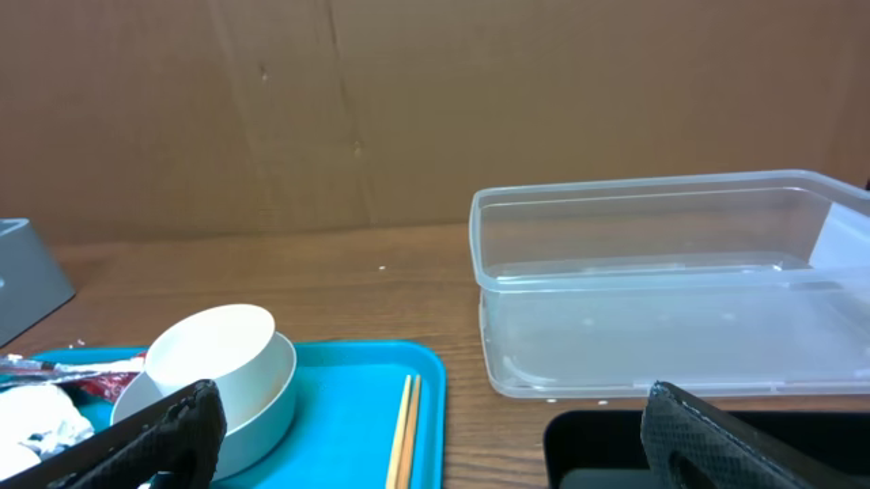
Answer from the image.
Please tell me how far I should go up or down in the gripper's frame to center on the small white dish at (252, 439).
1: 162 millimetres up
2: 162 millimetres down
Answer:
2
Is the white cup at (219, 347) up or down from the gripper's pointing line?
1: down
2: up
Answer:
1
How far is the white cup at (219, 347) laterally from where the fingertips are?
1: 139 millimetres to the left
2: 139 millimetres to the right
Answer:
1
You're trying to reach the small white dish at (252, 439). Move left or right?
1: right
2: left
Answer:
2
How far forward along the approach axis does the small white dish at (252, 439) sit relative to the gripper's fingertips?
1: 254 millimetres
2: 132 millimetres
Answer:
2
